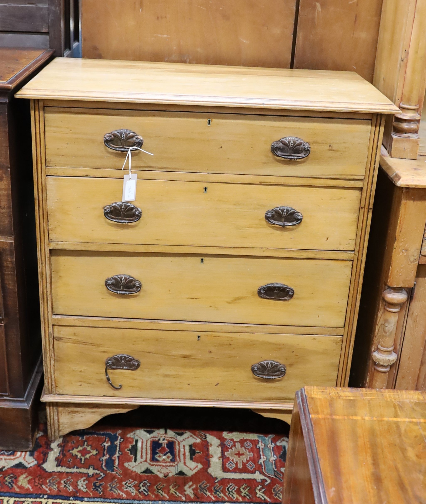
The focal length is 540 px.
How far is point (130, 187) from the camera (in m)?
1.582
